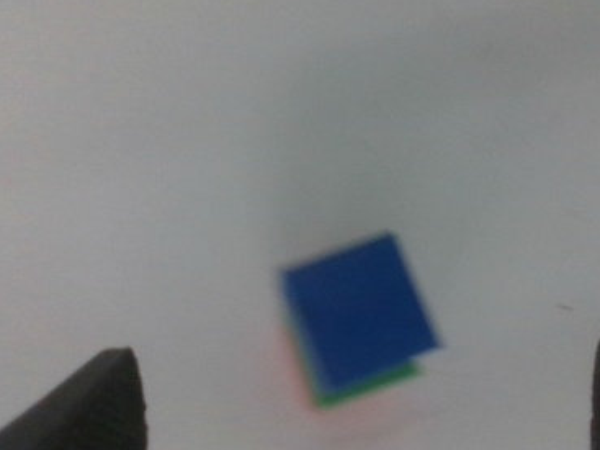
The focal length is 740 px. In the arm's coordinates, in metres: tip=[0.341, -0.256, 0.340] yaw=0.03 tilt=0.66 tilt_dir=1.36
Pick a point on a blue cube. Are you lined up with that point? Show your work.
Blue cube: at (363, 331)
Where the gripper would land if lowered vertically: (268, 417)
Gap right in the image ≈ 0.026 m
Gap up in the image ≈ 0.028 m
Image right, in the arm's axes = (cos(yaw), sin(yaw)) = (cos(0.03), sin(0.03)) = (1.000, 0.030)
Image up, in the arm's axes = (-sin(yaw), cos(yaw)) = (-0.030, 1.000)
Move = gap right · image right + gap up · image up = 0.026 · (1.000, 0.030) + 0.028 · (-0.030, 1.000) = (0.025, 0.029) m
Target = tip + move = (0.341, -0.256) + (0.025, 0.029) = (0.366, -0.227) m
Distance to move = √(0.025² + 0.029²) = 0.038 m
Lined up (within 0.02 m)? 0.038 ≥ 0.02, so no
